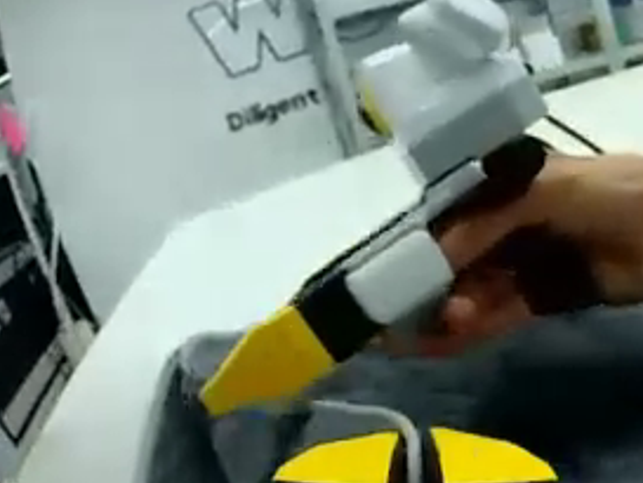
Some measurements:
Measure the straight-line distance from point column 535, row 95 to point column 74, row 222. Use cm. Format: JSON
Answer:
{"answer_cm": 290}
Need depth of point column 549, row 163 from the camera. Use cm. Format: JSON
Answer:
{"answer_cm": 19}
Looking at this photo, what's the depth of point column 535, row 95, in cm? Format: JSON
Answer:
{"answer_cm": 19}
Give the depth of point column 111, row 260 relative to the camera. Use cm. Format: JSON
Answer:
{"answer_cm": 275}
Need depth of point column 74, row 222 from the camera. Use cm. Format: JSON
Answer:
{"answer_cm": 265}
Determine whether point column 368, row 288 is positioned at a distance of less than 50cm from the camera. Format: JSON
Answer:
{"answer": true}
